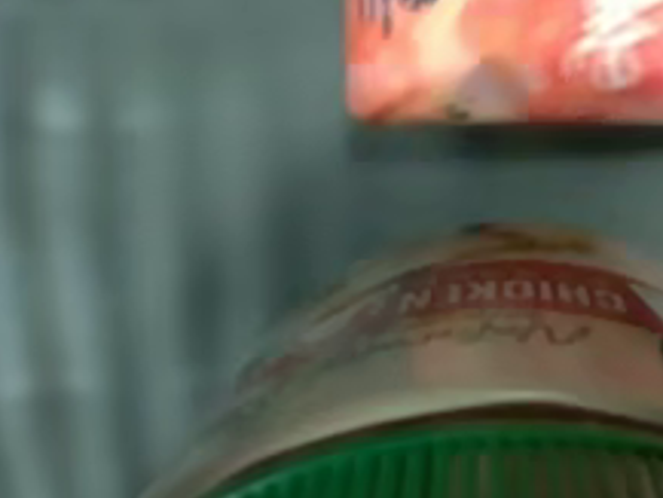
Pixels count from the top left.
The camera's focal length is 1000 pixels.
| the green-lidded jar at (502, 392) z distance from camera | 2.7 inches. |
| viewer distance to point (71, 358) | 5.9 inches. |
| farther one between point (520, 432) and point (16, 310) | Point (16, 310). |
| estimated depth of point (264, 249) | 5.6 inches. |
| point (126, 44) depth | 5.4 inches. |
| camera depth of point (337, 35) | 5.3 inches. |
